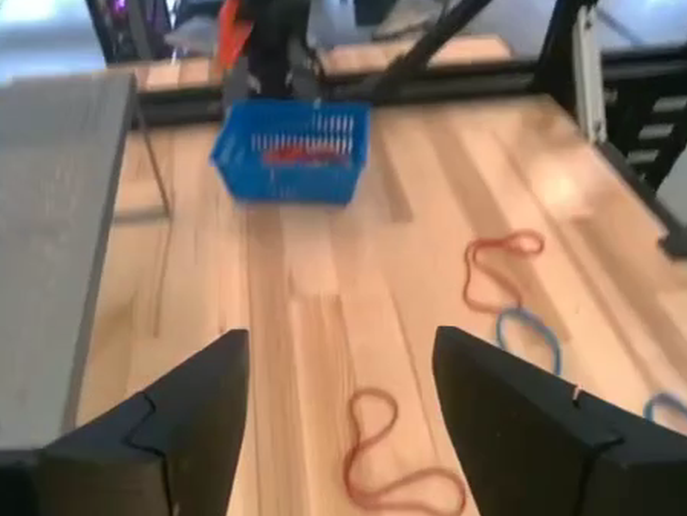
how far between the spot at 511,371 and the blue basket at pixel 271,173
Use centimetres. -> about 42.6 centimetres
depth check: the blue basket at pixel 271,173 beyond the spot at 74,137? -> yes
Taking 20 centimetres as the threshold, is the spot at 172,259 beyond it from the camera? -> yes
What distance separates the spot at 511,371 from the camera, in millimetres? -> about 85 millimetres
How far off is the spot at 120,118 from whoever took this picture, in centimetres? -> about 34.6 centimetres
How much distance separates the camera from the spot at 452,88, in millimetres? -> about 655 millimetres
